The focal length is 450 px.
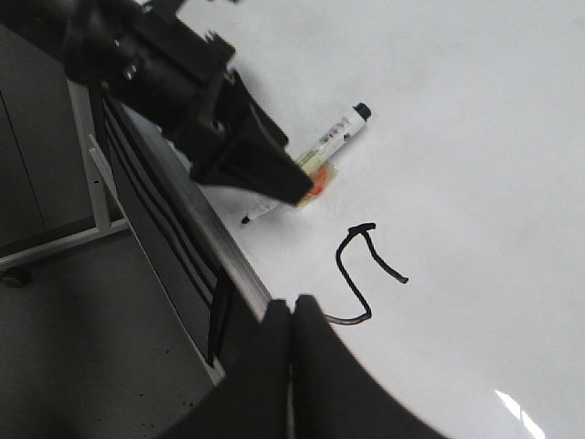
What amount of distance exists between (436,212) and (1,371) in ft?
3.917

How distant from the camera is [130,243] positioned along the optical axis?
1.333m

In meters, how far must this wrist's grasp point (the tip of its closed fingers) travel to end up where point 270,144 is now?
0.153

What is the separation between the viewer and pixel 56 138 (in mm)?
957

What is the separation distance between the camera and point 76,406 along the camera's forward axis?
1076 millimetres

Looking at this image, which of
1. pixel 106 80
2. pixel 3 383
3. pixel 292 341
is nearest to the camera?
pixel 292 341

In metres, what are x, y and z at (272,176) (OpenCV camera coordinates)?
(-0.014, -0.019, 0.264)

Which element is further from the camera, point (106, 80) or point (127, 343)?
point (127, 343)

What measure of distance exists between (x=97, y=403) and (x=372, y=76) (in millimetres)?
1074

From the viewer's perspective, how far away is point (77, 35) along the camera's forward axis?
231 mm

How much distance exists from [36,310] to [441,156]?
4.016ft

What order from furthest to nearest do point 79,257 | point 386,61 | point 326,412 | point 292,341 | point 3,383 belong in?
1. point 79,257
2. point 3,383
3. point 386,61
4. point 292,341
5. point 326,412

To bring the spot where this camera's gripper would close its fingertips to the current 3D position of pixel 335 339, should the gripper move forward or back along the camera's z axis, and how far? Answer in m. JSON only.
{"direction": "back", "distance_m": 0.028}

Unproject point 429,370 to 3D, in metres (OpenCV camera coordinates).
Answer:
(0.085, 0.103, 0.288)

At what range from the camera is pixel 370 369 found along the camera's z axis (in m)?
0.305

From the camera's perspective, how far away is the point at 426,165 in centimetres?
31.9

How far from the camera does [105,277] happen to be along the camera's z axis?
4.164ft

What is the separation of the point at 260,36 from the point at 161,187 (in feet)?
0.719

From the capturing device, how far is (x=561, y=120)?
28.5 cm

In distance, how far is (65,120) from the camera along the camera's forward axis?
3.042 feet

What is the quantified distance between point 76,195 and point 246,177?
3.259ft

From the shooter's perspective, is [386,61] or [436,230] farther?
[386,61]

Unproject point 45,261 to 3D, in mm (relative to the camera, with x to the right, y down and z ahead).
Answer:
(-711, 146, 1280)

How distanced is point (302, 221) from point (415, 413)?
0.155 metres

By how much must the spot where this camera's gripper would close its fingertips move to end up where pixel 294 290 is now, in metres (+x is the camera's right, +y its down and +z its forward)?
(-0.002, 0.030, 0.227)

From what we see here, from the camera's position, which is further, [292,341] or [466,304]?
[466,304]

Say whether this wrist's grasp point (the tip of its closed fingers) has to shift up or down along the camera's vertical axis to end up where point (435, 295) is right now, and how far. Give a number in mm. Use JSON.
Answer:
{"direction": "down", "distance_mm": 25}
